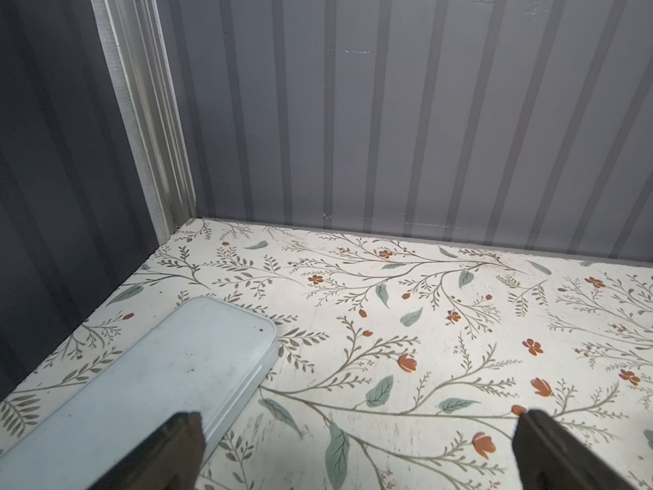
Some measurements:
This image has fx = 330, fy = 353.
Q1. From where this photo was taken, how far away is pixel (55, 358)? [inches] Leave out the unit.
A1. 11.0

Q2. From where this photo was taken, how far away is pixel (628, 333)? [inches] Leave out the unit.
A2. 11.4

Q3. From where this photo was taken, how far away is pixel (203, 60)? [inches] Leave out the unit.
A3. 15.5

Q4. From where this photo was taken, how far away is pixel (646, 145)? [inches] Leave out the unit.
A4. 13.6

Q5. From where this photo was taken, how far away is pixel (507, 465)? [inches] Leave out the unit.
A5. 8.1

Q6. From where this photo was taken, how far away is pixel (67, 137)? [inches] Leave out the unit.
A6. 13.0

